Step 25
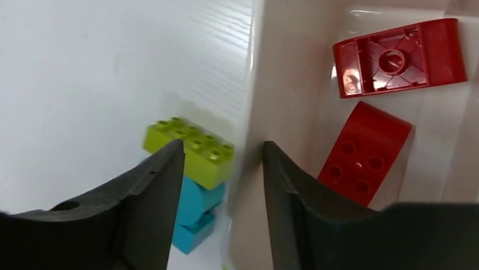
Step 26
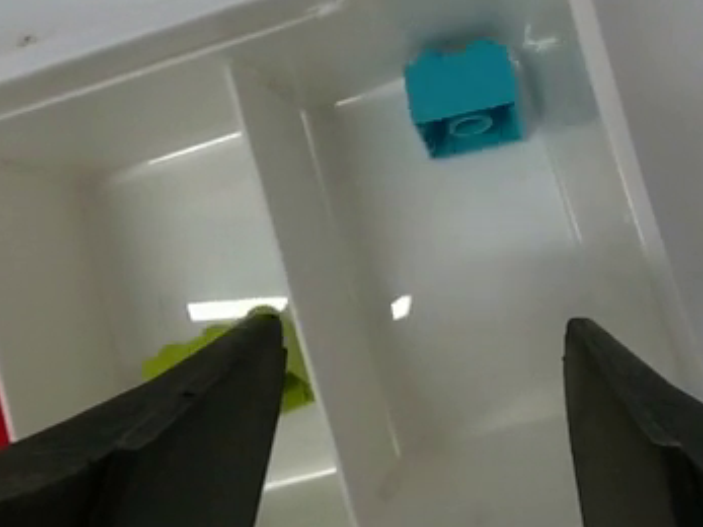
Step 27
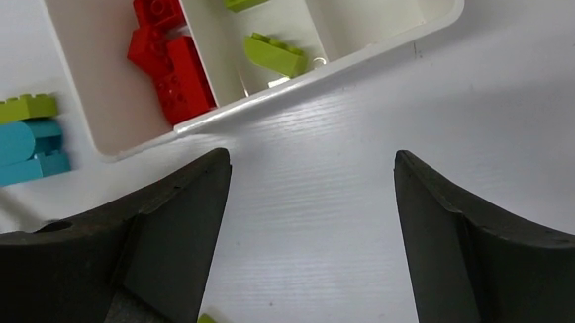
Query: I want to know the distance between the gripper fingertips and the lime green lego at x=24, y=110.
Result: roughly 34.5 cm
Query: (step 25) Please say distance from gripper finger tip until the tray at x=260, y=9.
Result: roughly 6.3 cm
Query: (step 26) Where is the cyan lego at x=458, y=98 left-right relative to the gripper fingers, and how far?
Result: right: 0.7 cm
